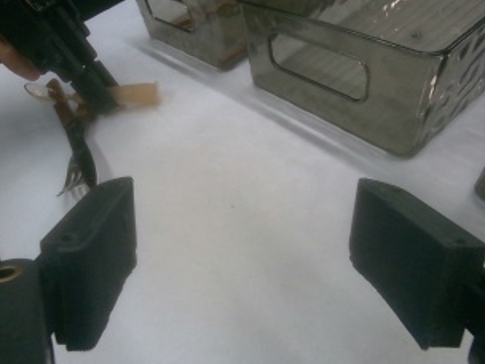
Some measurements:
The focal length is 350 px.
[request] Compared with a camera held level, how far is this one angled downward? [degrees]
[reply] 50
